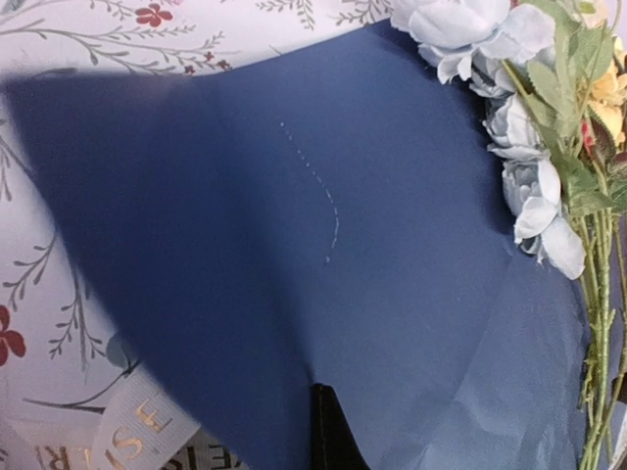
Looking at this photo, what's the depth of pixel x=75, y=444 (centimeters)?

6.8

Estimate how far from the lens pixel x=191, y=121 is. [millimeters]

103

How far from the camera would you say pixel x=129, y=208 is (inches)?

3.6

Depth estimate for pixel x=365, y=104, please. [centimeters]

14.1

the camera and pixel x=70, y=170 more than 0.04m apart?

Yes

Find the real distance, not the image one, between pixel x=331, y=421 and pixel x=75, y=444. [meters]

0.077

